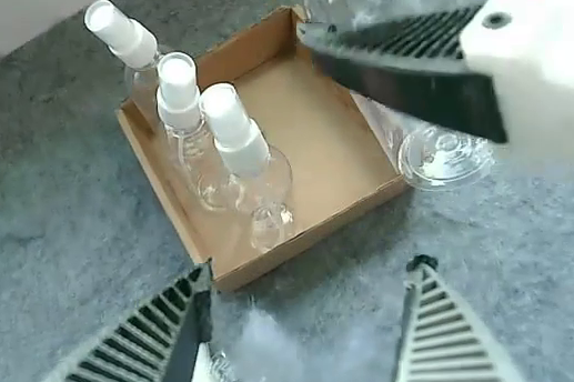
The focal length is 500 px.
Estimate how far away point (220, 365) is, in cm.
31.7
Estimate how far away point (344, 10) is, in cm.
14.0
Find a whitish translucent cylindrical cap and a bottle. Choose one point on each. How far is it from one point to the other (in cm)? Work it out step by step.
Whitish translucent cylindrical cap: pixel (132, 44), depth ~ 27.1 cm
Bottle: pixel (259, 168), depth ~ 24.9 cm
Difference across the image ~ 9.5 cm
Depth difference = 27.1 - 24.9 = 2.2 cm
Distance = sqrt(difference across the image**2 + depth difference**2) = sqrt(9.5**2 + 2.2**2) = 9.8 cm
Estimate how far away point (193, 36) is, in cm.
43.0
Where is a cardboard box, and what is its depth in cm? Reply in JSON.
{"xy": [308, 117], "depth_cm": 37.3}
